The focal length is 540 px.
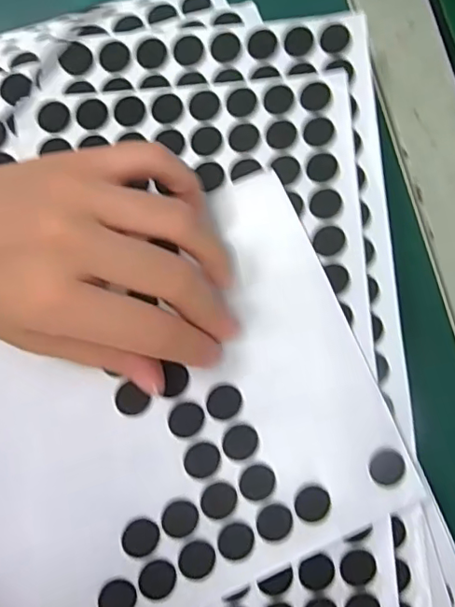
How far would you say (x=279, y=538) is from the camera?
0.231 meters

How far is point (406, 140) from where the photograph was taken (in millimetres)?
250

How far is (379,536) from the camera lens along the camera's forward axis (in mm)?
232

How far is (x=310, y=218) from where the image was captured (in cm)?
23.2

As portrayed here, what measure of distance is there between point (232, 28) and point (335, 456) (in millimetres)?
192

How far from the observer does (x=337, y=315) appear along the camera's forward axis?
9.07 inches

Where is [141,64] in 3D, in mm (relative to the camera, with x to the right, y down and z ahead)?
(-38, -111, 239)

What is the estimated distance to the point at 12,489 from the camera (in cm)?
24.0

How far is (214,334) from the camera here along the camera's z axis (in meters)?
0.223

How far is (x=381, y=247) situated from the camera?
9.20 inches

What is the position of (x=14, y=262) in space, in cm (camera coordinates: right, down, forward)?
(-6.8, -1.6, 18.5)

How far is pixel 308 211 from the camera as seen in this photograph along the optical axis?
9.16 inches

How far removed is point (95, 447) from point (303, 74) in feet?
0.601

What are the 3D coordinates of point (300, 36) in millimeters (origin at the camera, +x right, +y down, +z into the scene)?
(35, -125, 231)

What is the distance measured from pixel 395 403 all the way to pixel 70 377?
0.450 feet

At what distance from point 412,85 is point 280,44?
0.073 metres

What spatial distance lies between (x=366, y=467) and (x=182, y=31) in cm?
20.7

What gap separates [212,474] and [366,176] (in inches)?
5.61
